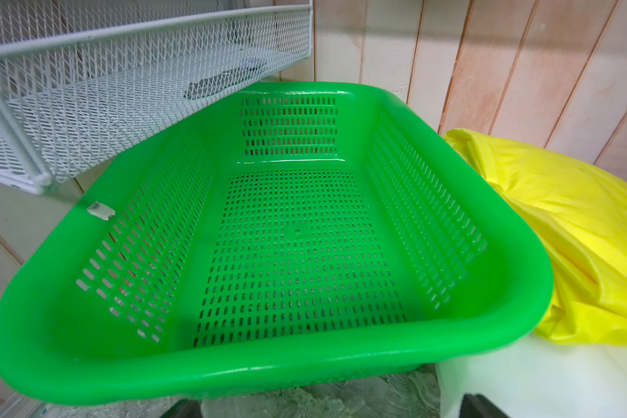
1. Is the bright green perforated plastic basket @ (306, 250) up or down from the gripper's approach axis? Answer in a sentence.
In the gripper's frame, pointing straight at the bright green perforated plastic basket @ (306, 250) requires the gripper to move down.
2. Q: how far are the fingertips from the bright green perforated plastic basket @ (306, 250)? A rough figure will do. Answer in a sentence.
Measured from the fingertips, the bright green perforated plastic basket @ (306, 250) is 19 cm away.
